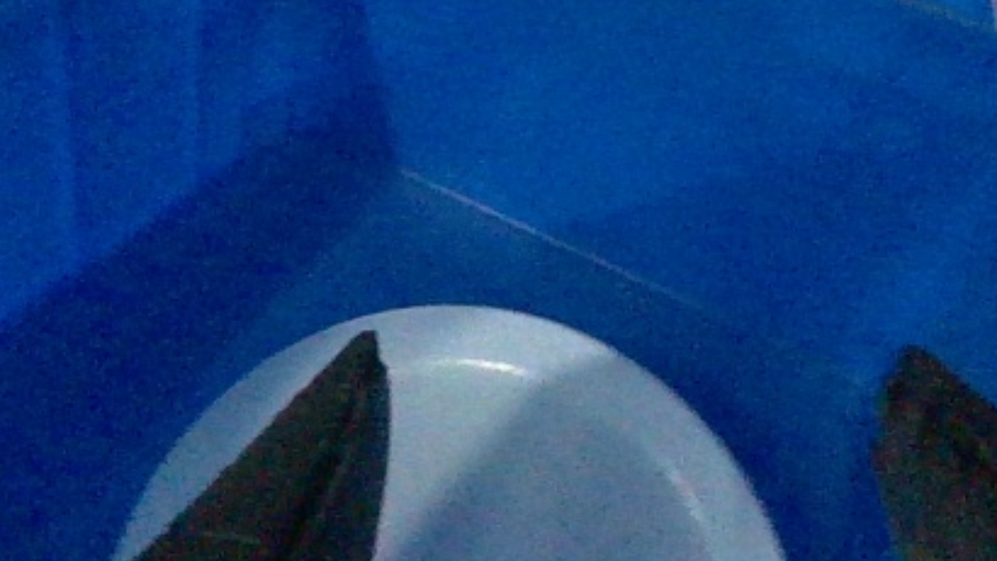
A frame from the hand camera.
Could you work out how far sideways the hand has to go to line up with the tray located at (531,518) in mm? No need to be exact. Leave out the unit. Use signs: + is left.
15
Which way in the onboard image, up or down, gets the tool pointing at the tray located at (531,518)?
down
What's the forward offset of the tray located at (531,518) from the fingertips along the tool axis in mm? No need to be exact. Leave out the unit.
141
